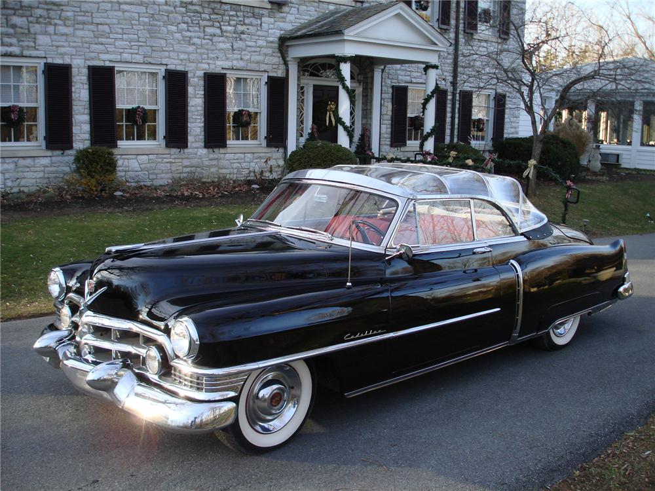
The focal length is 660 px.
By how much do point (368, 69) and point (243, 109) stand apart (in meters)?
4.20

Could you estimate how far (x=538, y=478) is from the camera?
12.6ft

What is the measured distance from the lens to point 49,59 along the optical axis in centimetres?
1288

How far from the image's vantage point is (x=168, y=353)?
12.4 feet

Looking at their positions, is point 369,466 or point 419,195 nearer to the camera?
point 369,466

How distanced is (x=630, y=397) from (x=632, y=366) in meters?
0.81

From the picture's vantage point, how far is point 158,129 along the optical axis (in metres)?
14.6

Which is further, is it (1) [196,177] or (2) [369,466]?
(1) [196,177]

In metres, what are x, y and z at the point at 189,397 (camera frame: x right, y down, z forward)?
(-0.76, 0.84, 3.67)

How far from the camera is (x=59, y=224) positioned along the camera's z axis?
10.4 metres

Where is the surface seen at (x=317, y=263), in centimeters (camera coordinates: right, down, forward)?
(-7, 12, 459)

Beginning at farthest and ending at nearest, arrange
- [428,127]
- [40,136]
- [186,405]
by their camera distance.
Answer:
[428,127], [40,136], [186,405]

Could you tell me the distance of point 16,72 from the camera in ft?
41.4

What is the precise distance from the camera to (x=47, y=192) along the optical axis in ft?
41.2

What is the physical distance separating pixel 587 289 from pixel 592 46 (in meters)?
13.8

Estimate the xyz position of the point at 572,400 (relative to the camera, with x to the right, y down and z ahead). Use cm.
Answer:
(186, 117, 502)

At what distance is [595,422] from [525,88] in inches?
773

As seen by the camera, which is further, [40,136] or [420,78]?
[420,78]

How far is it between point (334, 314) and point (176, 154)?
1140 centimetres

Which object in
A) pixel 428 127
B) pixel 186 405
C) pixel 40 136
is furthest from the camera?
pixel 428 127

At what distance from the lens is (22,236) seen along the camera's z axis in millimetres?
9578

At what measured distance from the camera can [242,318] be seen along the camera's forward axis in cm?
382

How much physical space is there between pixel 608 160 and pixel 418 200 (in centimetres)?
2418
